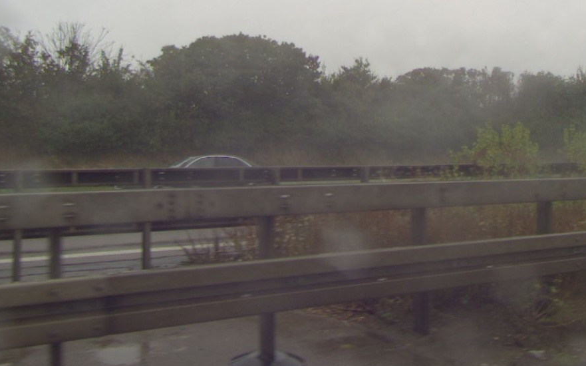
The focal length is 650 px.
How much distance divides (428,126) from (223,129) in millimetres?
12711

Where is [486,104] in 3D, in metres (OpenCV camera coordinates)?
(12.54, -4.89, 41.99)

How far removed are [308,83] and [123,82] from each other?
958 centimetres

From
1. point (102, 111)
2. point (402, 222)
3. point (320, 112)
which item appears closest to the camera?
point (402, 222)

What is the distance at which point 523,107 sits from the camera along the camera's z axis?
4329 cm

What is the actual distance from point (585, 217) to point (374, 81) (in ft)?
108

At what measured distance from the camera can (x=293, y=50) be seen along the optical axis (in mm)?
34194

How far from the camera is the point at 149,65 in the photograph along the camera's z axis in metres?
30.2

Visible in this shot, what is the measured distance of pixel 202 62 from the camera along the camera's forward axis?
31450 millimetres

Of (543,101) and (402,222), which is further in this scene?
(543,101)

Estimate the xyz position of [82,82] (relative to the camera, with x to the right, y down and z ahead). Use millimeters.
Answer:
(-9797, -4507, 30331)

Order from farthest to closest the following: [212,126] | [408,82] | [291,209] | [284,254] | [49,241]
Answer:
[408,82]
[212,126]
[284,254]
[291,209]
[49,241]

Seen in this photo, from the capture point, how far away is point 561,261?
5353 millimetres

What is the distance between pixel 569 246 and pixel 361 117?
2987 cm

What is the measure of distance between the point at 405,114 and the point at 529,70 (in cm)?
1512

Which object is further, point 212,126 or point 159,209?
point 212,126

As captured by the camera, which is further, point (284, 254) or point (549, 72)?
point (549, 72)

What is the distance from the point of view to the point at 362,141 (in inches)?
1387

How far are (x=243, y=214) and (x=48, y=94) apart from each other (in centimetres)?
2708

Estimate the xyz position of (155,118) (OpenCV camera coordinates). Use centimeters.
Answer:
(-619, -282, 2939)

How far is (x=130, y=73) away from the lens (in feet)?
98.3

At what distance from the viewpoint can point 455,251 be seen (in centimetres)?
466

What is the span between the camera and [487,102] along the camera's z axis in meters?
42.6
